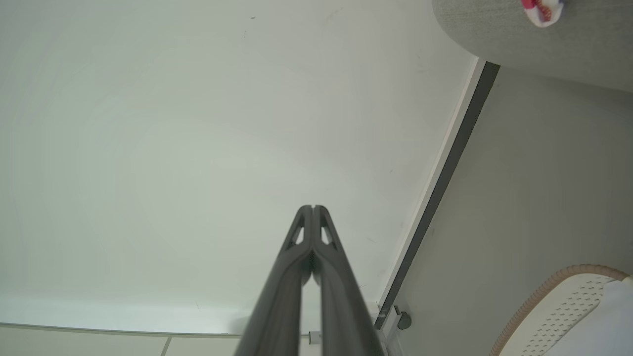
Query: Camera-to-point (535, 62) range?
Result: 23.4 centimeters
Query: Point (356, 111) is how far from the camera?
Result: 61.3 centimeters
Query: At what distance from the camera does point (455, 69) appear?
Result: 57.3 centimeters
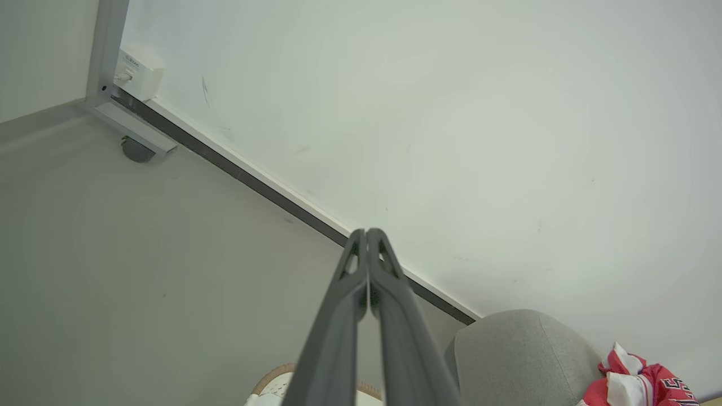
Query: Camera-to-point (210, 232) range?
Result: 62.1 centimeters
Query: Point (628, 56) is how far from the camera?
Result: 51.1 centimeters
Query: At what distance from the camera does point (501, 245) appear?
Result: 79.8 centimeters
